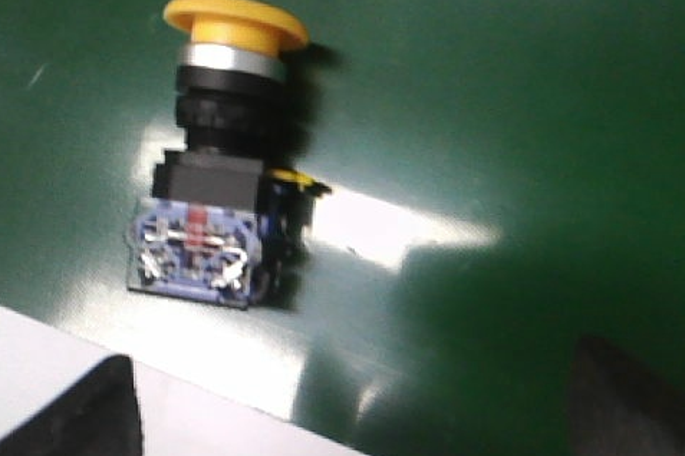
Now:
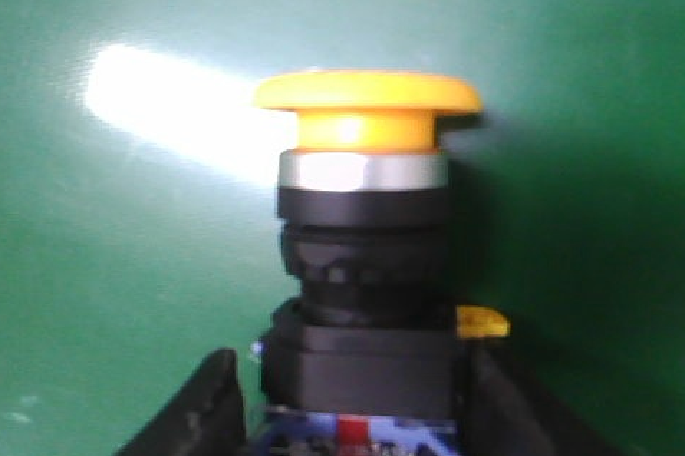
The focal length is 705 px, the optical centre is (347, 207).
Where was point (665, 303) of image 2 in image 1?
[605, 226]
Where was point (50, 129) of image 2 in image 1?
hidden
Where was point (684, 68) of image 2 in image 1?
[610, 69]
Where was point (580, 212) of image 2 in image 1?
[545, 166]
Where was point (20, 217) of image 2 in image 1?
hidden
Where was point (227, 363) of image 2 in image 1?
on the gripper
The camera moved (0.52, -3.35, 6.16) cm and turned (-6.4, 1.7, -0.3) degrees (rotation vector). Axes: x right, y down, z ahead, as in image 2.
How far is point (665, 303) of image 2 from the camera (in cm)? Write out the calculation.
Same point in image 1: (605, 226)
Lens distortion: small
Without the rotation = (605, 226) rotated by (6.4, -1.7, 0.3) degrees = (582, 149)
Disparity in y = 149 - 303 = -154 px
Pixels from centre = 149 - 207 = -58 px
Depth = (focal length · move down - pixels from centre · move ahead) / disparity = (705 · (-3.35) - (-58) · 6.16) / (-154) = (-2361.75 - (-357.28)) / (-154) = -2004.47 / (-154) = 13.0 cm
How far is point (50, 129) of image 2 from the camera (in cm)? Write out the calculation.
Same point in image 1: hidden, so can't triangulate
Depth by eye ≈ 14.8 cm
